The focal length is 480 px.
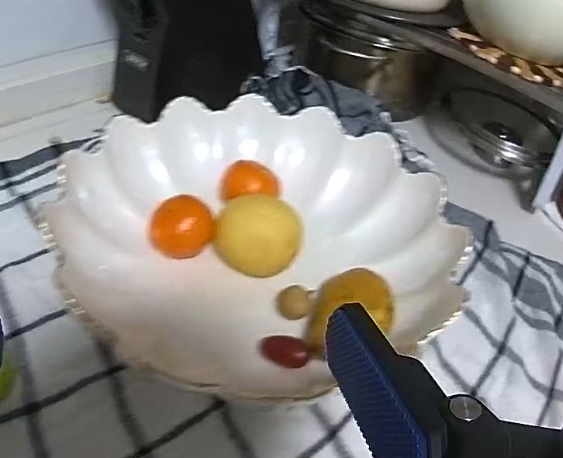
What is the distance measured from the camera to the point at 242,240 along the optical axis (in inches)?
12.32

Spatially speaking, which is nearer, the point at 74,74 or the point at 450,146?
the point at 74,74

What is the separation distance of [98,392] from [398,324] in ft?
0.629

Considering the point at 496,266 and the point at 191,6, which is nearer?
the point at 496,266

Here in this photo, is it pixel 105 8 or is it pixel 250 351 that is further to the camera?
pixel 105 8

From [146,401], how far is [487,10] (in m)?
0.478

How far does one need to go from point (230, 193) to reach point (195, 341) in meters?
0.124

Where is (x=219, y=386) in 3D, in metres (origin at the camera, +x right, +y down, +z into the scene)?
(-0.026, 0.074, 0.216)

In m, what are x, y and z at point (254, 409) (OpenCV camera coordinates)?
(-0.012, 0.108, 0.273)

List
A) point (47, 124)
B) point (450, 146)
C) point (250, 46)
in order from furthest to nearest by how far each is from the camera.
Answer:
point (450, 146) → point (250, 46) → point (47, 124)

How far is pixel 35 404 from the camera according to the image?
9.49 inches

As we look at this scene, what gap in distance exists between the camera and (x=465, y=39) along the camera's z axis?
18.20 inches

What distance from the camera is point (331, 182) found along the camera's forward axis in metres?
0.410

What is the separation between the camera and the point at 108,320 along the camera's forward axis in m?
0.248

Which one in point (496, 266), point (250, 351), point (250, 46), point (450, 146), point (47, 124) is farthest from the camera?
point (450, 146)

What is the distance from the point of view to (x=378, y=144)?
39.4 centimetres

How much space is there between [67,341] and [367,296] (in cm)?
19.0

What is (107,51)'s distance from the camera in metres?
0.496

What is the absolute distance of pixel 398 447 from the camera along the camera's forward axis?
0.268ft

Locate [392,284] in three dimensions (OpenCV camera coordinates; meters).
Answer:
(0.082, 0.041, 0.342)

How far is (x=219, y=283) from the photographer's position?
1.086 ft

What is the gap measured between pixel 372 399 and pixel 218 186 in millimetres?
324
